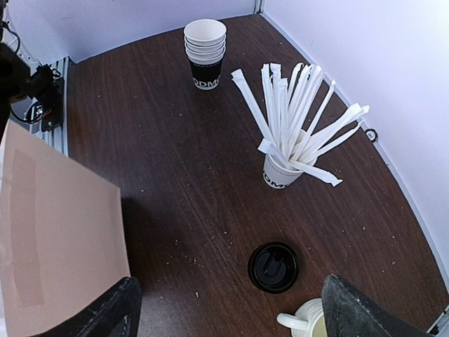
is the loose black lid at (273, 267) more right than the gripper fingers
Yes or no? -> yes
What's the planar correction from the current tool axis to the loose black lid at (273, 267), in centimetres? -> Go 7.6 cm right and 22.3 cm down.
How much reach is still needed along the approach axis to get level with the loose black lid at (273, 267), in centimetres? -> 21.8 cm in the pointing direction.
